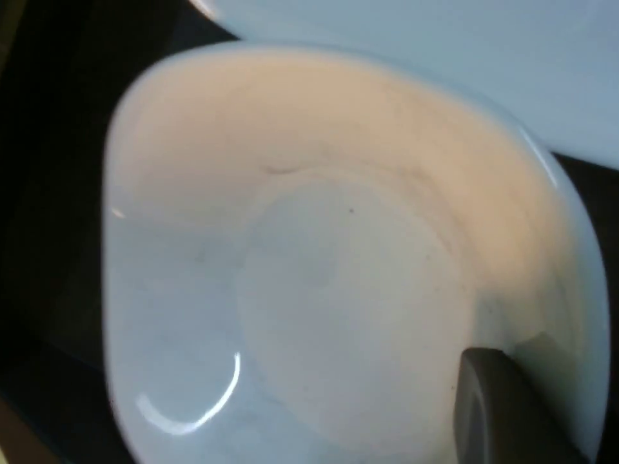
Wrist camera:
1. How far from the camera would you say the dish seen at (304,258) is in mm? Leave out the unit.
140
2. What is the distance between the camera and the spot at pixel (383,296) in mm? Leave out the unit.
133
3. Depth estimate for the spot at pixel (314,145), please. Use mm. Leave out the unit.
125
